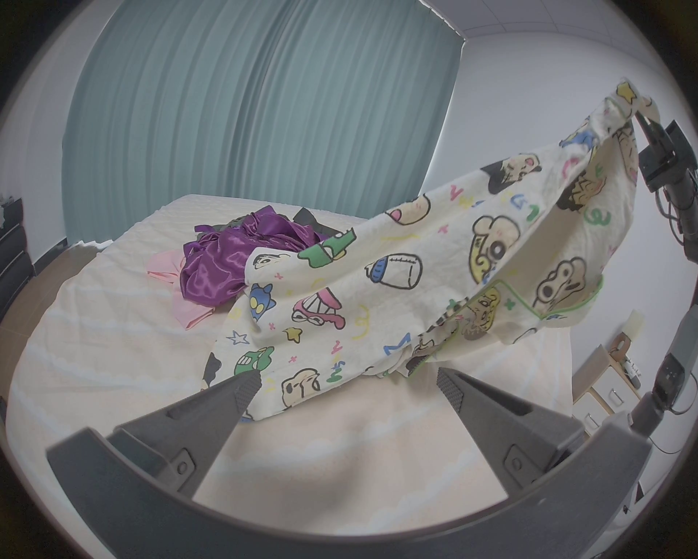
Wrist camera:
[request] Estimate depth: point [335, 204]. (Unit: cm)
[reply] 153.9 centimeters, roughly.
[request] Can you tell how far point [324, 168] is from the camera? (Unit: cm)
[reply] Looks like 133.5 centimeters.
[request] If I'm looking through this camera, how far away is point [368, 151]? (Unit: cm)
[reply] Point [368, 151] sits about 139.8 centimeters away.
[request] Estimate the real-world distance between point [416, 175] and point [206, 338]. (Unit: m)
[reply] It's about 2.178 meters.
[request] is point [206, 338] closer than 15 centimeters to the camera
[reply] No
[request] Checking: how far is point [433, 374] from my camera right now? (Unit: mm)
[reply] Approximately 232 millimeters.
